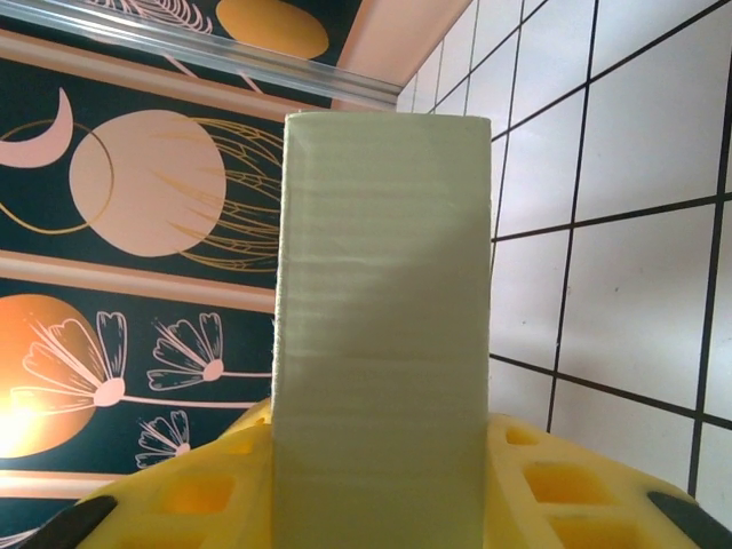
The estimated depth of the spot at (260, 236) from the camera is 82 cm.
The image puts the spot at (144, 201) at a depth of 77 cm.
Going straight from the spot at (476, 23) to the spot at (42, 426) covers 87 cm.
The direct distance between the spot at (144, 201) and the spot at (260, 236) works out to 20 cm.
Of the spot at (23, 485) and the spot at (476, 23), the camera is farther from the spot at (23, 485).
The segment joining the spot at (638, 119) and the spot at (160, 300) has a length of 74 cm.
